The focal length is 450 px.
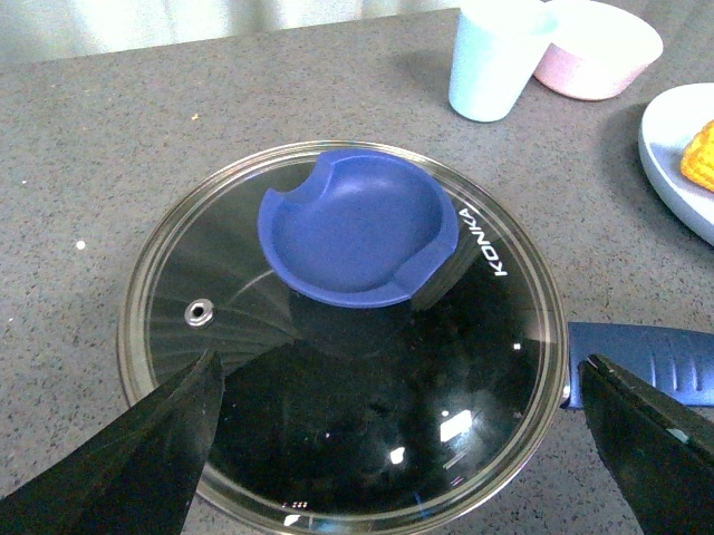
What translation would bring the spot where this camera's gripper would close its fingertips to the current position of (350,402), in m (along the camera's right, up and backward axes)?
(-0.011, -0.023, -0.053)

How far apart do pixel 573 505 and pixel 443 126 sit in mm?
292

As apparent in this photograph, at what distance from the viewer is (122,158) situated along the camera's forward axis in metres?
0.327

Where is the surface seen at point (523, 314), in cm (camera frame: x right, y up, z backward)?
(6.7, -1.6, -17.7)

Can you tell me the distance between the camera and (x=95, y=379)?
0.757 ft

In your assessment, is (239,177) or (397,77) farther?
(397,77)

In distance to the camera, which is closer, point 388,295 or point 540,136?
point 388,295

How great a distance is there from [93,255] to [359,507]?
23.2 centimetres

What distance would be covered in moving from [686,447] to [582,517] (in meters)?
0.174

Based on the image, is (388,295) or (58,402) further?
(58,402)

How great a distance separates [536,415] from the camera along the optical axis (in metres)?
0.154

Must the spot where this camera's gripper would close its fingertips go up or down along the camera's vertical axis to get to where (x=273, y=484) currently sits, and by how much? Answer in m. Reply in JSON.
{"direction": "down", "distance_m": 0.044}

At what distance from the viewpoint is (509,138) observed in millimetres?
377

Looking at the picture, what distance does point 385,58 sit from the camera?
437 millimetres

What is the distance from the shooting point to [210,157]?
334 millimetres

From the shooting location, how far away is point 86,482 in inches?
2.50

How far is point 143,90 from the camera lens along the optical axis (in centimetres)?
37.8

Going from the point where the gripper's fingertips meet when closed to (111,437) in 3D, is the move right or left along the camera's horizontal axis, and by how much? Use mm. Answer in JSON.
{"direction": "left", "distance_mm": 49}

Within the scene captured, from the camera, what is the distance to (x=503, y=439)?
0.149m

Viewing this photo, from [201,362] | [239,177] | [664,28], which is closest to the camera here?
[201,362]

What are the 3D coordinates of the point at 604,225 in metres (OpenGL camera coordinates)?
(0.183, 0.036, -0.326)

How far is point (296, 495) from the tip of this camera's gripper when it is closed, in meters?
0.064

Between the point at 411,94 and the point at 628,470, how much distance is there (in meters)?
0.377

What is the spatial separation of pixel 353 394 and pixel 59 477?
10.2 centimetres

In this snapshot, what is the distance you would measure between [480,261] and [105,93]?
35.5 cm

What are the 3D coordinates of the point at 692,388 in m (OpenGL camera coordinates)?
(0.123, -0.042, -0.161)

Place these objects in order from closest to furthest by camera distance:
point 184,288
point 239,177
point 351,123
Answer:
1. point 184,288
2. point 239,177
3. point 351,123
